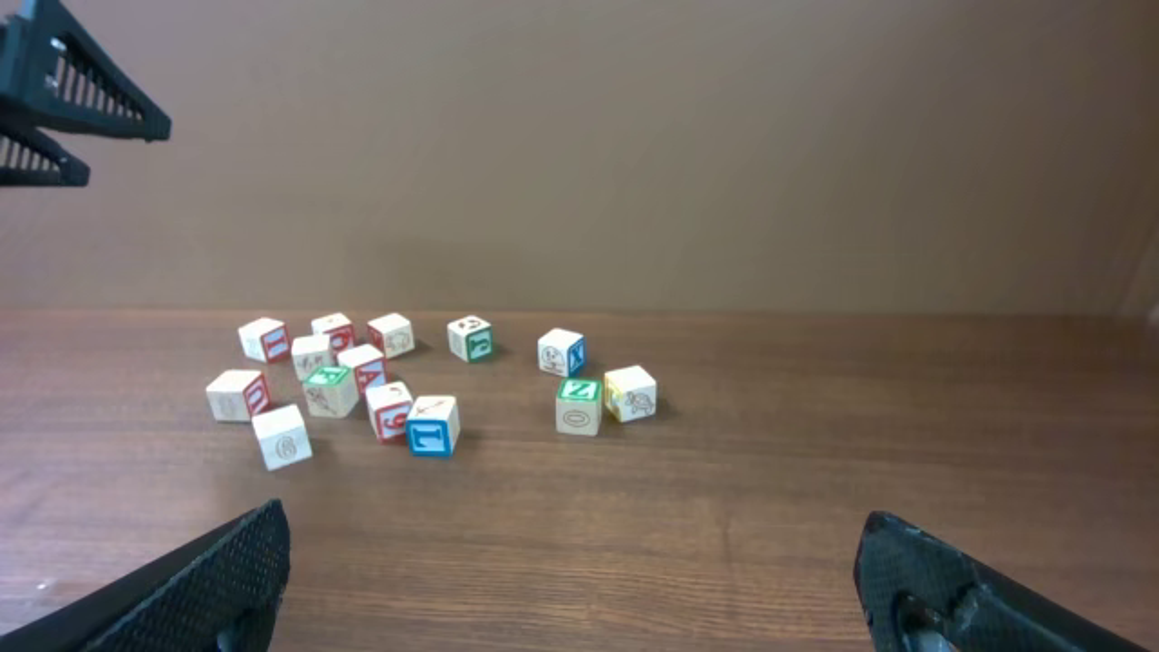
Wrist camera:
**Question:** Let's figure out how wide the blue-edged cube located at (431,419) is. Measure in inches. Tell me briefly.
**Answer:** It's about 1.4 in across.

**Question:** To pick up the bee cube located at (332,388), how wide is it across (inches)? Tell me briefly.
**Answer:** Looks like 1.4 in.

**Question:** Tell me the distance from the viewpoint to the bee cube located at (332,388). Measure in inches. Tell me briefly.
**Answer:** Around 17.9 in.

